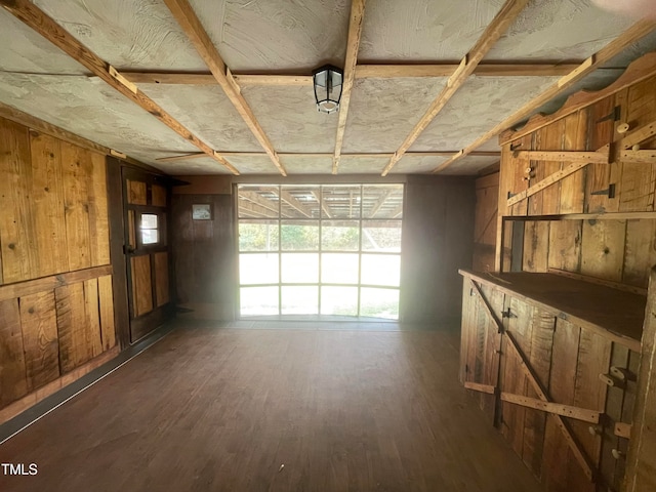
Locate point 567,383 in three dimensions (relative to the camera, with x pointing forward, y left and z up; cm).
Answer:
(125, -123, -71)

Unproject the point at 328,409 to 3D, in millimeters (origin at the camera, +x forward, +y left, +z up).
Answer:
(2039, -4, -1376)

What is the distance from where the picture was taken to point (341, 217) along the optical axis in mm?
4230

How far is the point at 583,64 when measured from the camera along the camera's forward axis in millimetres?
1239

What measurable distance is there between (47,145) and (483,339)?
3.99 meters

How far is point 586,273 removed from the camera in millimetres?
1645

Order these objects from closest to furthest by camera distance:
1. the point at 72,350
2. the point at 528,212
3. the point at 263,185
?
the point at 528,212 → the point at 72,350 → the point at 263,185

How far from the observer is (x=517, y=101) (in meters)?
1.62

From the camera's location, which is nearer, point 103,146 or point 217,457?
point 217,457

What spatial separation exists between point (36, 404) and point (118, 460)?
110 centimetres

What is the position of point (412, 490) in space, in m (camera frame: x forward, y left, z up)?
(1.42, -0.49, -1.43)

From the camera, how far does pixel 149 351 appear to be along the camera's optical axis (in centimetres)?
301

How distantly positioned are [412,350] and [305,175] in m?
2.90

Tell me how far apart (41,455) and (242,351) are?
1.65 meters

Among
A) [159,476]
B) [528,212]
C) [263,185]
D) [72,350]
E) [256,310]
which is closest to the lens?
[159,476]

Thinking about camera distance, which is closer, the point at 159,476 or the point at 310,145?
the point at 159,476

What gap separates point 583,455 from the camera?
1145 mm

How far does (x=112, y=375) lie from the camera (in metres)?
2.49

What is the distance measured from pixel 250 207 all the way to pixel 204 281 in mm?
1476

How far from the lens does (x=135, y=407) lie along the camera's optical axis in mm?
2053

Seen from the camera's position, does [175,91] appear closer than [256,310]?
Yes

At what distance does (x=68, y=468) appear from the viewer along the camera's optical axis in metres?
1.53

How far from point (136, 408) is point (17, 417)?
2.61ft
